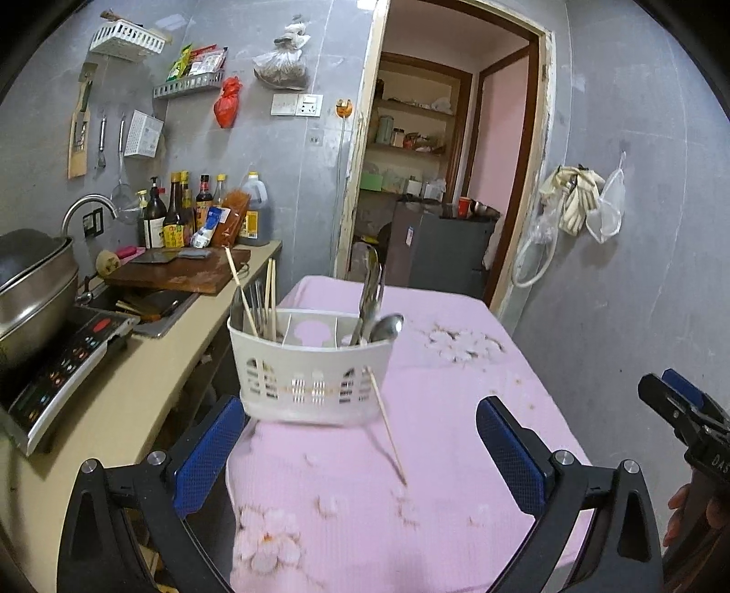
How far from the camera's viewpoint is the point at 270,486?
240 millimetres

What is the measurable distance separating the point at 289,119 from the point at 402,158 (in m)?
1.51

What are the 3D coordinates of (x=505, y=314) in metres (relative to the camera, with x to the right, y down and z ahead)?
(0.653, -0.014, 1.151)

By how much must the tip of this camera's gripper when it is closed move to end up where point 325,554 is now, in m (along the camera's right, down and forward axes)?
(-0.031, 0.174, 0.050)

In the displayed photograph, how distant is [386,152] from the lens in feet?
6.45

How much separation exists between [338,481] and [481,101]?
2360 mm

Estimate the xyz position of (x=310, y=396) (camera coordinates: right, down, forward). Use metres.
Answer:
(-0.057, 0.088, 0.303)

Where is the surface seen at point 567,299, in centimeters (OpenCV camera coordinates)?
(77.0, -6.8, 84.0)

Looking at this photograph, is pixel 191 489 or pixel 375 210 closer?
pixel 191 489

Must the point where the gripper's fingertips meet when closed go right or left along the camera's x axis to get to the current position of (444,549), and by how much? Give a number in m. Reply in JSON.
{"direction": "right", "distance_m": 0.077}

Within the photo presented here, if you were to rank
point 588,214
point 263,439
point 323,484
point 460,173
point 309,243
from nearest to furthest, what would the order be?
1. point 323,484
2. point 263,439
3. point 588,214
4. point 309,243
5. point 460,173

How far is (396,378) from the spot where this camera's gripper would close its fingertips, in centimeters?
30.9

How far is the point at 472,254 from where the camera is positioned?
55.49 inches

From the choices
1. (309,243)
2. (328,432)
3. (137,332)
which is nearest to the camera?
(328,432)

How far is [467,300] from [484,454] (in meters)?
0.48

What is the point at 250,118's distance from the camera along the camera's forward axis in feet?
2.40

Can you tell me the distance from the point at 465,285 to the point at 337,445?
1380 millimetres

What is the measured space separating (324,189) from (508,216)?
789 mm

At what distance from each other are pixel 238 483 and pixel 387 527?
156 millimetres

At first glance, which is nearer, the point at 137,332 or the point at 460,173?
the point at 137,332

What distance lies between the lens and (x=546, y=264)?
3.007 ft

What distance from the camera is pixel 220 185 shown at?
825mm

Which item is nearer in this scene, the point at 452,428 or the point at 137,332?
the point at 452,428

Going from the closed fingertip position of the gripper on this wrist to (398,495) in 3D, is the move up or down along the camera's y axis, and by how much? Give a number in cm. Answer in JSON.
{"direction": "down", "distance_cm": 14.7}

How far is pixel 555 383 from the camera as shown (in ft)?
2.81

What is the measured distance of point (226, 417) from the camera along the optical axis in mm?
92

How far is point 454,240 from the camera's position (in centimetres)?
136.3
